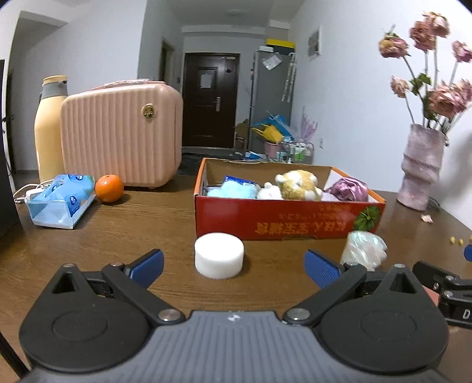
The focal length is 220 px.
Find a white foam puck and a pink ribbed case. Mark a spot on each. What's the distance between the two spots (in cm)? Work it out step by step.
White foam puck: pixel (218, 252), depth ≈ 25.1 cm
Pink ribbed case: pixel (107, 133), depth ≈ 41.5 cm
Difference in the image plane ≈ 33.2 cm
Depth difference = 41.5 − 25.1 = 16.4 cm
Total distance = √(difference in the image plane² + depth difference²) = √(33.2² + 16.4²) = 37.0 cm
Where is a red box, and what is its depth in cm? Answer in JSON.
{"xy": [243, 218], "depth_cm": 31.2}
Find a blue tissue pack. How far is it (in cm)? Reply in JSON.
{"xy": [58, 206], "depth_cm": 28.2}
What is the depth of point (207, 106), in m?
4.46
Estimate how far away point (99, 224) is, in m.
0.33
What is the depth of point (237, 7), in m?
2.65
